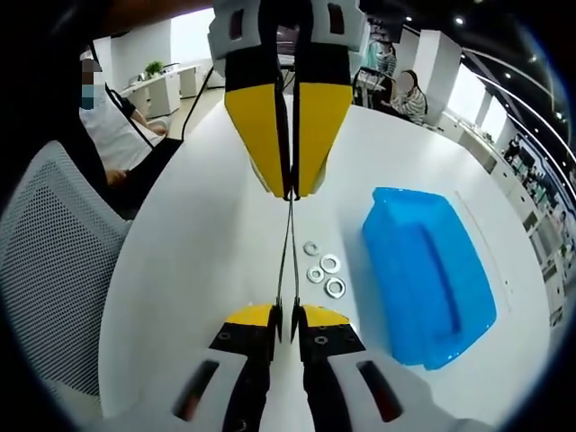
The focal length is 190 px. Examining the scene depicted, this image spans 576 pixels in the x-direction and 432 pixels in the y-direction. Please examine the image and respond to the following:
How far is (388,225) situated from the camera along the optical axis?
14.8 centimetres

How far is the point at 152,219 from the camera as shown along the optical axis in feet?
0.59

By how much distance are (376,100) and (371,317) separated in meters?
2.33

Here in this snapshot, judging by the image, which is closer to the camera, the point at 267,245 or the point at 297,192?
the point at 297,192

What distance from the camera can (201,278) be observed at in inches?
5.85

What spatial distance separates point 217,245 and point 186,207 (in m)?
0.07

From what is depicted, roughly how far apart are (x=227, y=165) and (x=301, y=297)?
0.665ft

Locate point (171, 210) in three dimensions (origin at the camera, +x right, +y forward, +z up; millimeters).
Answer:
(-138, 192, 12)

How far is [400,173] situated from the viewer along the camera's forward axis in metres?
0.30

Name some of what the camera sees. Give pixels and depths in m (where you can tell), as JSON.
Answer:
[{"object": "tweezers", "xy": [295, 256]}, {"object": "washers", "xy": [330, 269], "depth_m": 0.167}]

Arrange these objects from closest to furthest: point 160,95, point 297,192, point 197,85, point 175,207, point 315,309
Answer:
1. point 297,192
2. point 315,309
3. point 175,207
4. point 160,95
5. point 197,85

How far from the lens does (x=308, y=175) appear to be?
7.2 cm

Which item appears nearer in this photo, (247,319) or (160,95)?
(247,319)

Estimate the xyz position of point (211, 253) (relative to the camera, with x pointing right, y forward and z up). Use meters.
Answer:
(-0.073, 0.166, -0.031)

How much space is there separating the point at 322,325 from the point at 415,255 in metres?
0.17

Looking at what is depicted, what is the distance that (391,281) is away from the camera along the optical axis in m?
0.14

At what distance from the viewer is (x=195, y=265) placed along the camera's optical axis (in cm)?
15.6

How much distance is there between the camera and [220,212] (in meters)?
0.20
